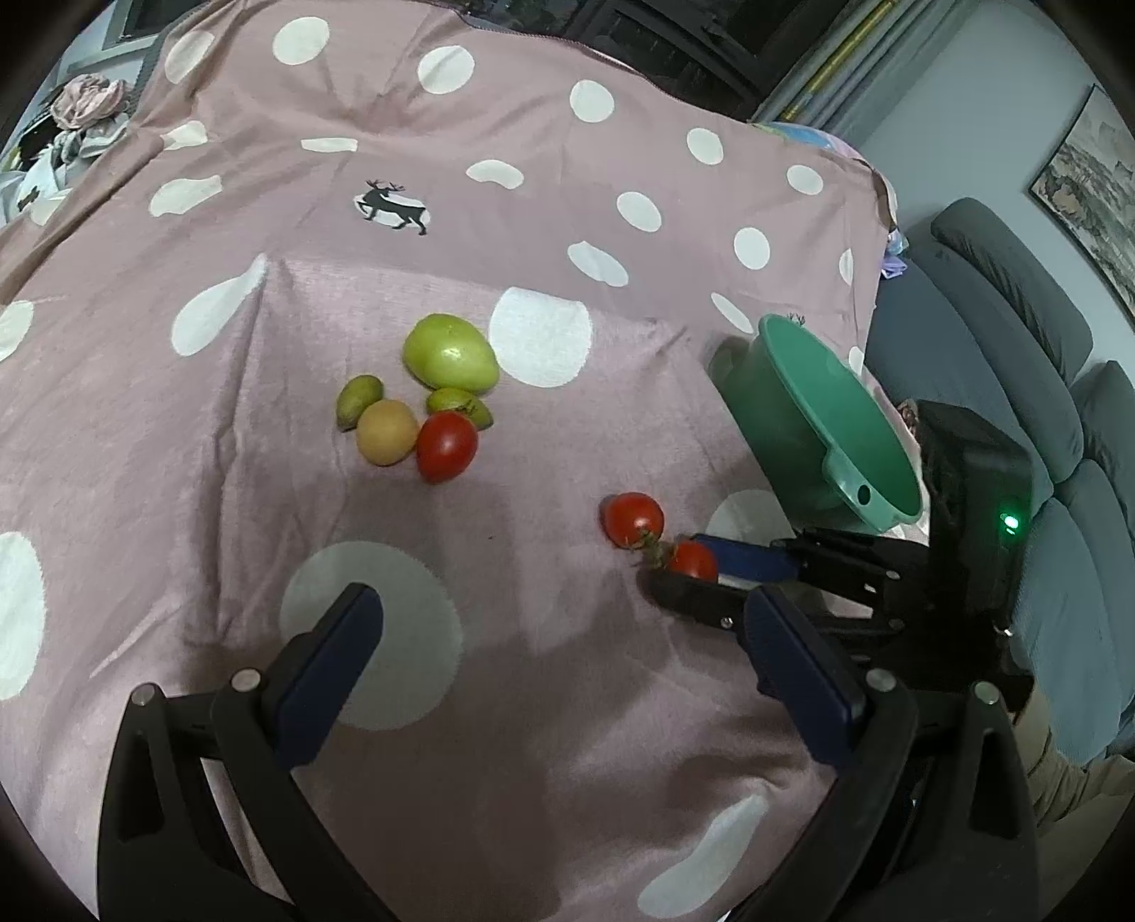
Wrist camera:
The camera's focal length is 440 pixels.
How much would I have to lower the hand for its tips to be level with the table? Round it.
The drop is 5 cm.
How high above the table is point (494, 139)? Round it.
It's 3 cm up.
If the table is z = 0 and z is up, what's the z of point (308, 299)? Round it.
It's 2 cm up.
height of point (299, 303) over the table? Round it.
It's 2 cm up.
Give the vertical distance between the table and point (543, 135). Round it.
It's 6 cm up.
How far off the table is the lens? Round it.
It's 16 cm up.
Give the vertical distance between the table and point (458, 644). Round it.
Its height is 0 cm.
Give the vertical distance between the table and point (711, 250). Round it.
It's 2 cm up.
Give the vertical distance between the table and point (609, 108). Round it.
It's 13 cm up.
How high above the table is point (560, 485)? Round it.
Its height is 0 cm.
